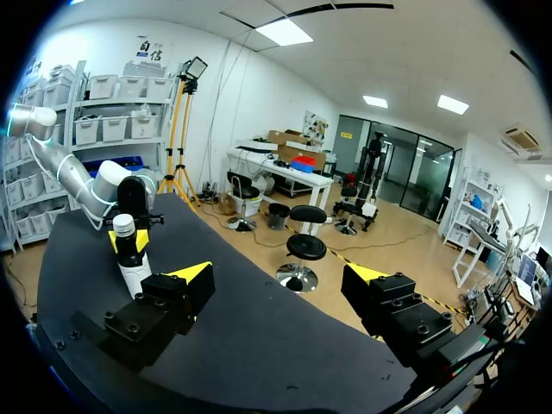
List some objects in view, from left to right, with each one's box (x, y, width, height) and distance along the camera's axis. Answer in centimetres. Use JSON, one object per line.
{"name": "white storage bin", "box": [131, 116, 26, 23], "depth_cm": 122.9}
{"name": "white storage bin", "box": [147, 78, 24, 21], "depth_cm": 117.9}
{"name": "yellow tripod", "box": [158, 79, 43, 135], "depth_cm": 142.4}
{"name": "black office chair", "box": [227, 172, 33, 60], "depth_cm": 178.2}
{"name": "white desk", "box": [227, 148, 106, 87], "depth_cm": 210.9}
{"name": "white storage bin", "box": [229, 192, 31, 25], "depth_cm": 227.9}
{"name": "black trash can", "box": [268, 203, 22, 27], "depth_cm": 213.8}
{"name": "cardboard box", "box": [268, 130, 40, 16], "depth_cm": 291.0}
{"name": "black office chair", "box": [276, 205, 51, 87], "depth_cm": 145.2}

